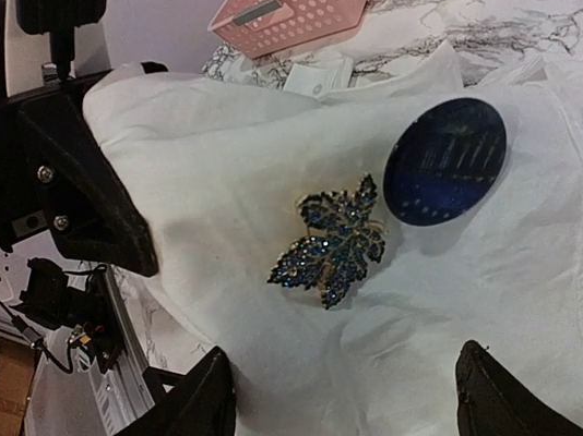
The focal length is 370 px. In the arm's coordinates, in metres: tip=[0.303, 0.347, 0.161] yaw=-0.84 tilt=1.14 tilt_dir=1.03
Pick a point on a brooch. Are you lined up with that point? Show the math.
Brooch: at (330, 223)
Spot straight below the gripper: (466, 375)
Error right in the picture ≈ 0.006 m, ignoring height (the point only appears left of the landing spot because of the viewpoint)
Error up in the picture ≈ 0.036 m
Picture right, in the arm's axes = (cos(yaw), sin(yaw)) = (cos(-0.84), sin(-0.84)) = (0.667, -0.745)
Picture up, in the arm's axes = (-sin(yaw), cos(yaw)) = (0.745, 0.667)
Move = error right × picture right + error up × picture up = 0.006 × (0.667, -0.745) + 0.036 × (0.745, 0.667) = (0.031, 0.020) m
Goal = tip + move = (0.303, 0.347) + (0.031, 0.020) = (0.334, 0.367) m
Length of the move = √(0.031² + 0.020²) = 0.037 m
Lined up (within 0.02 m)? 0.037 ≥ 0.02, so no
